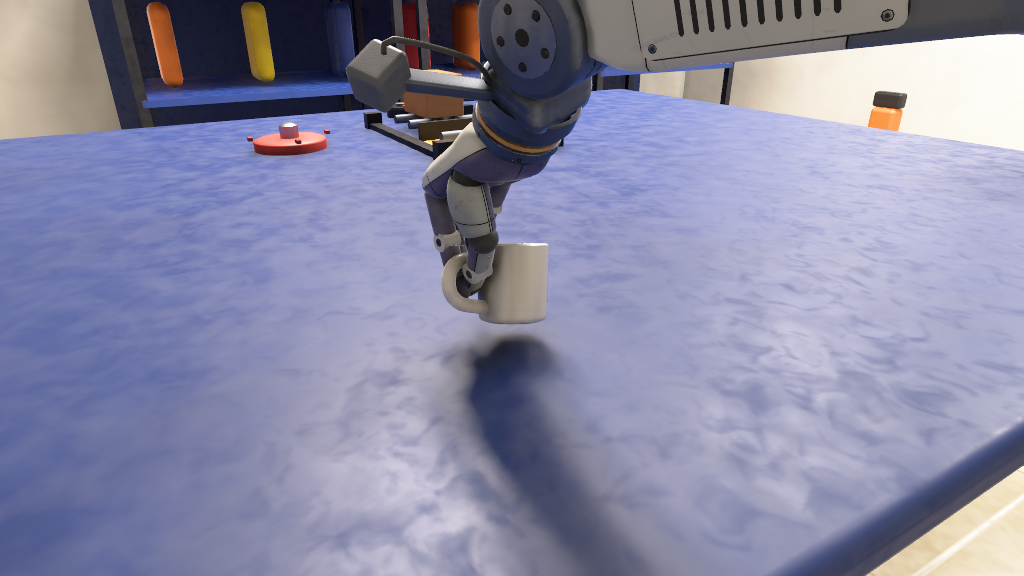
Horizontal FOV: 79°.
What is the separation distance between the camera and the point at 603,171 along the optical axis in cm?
106.4

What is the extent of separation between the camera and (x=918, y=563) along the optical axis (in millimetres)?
1266

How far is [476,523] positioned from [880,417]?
11.26 inches

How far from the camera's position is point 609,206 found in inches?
34.50

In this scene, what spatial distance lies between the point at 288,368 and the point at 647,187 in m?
0.66

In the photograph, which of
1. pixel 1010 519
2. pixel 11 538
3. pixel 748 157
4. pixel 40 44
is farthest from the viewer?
pixel 40 44

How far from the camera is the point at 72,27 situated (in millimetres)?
3919

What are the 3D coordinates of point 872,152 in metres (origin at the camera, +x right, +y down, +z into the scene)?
(0.691, -0.260, 1.191)

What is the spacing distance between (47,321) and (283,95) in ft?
10.11

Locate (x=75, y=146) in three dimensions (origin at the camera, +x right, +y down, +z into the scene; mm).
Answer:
(-902, -293, 1285)

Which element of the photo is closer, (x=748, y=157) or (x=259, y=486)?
(x=259, y=486)

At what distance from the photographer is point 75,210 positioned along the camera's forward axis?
873 mm

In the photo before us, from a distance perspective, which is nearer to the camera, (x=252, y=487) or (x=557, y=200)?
(x=252, y=487)

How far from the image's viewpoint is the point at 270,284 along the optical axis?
63.4 centimetres

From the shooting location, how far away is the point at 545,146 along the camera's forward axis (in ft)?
1.27

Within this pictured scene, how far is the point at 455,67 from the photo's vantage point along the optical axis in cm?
466.8

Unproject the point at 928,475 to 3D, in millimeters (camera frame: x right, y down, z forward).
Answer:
(249, 112, 371)

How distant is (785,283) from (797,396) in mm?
213

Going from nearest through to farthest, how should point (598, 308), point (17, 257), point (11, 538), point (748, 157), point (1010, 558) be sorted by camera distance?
1. point (11, 538)
2. point (598, 308)
3. point (17, 257)
4. point (748, 157)
5. point (1010, 558)

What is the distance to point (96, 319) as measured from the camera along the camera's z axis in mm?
564

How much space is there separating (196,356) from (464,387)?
225 mm

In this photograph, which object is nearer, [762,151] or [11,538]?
[11,538]

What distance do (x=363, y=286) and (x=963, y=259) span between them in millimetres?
651
